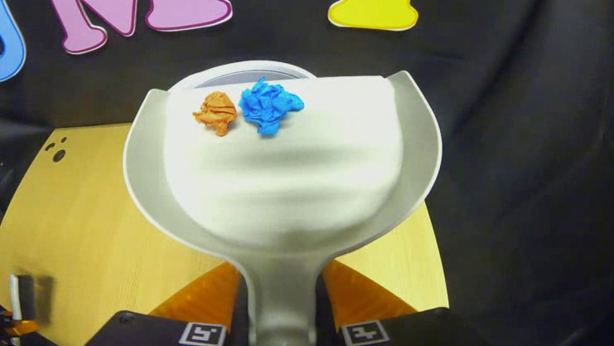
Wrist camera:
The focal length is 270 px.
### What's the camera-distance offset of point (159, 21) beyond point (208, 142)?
About 14.1 centimetres

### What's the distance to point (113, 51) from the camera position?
About 34.0 centimetres

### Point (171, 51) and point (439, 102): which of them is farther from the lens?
Point (439, 102)

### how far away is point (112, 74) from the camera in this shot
About 39.2 centimetres

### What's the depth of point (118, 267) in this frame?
About 36.7 centimetres

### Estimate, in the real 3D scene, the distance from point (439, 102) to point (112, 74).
About 72.9 centimetres

